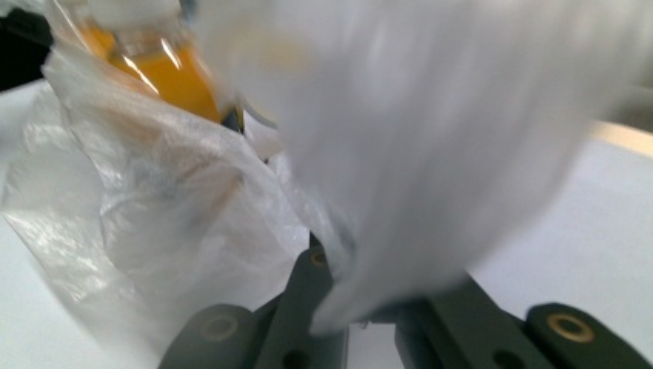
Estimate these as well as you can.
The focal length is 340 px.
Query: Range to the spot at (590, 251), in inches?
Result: Looking through the camera, the spot at (590, 251) is about 8.2 in away.
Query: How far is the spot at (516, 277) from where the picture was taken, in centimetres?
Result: In this image, the depth of the spot at (516, 277) is roughly 19.9 cm.
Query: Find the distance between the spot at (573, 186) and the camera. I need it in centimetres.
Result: The depth of the spot at (573, 186) is 24.8 cm.
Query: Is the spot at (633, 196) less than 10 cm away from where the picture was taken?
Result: no
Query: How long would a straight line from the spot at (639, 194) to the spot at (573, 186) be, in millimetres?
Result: As the crow flies, the spot at (639, 194) to the spot at (573, 186) is 42 mm.
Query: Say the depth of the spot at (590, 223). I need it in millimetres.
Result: The distance from the camera to the spot at (590, 223) is 223 mm.
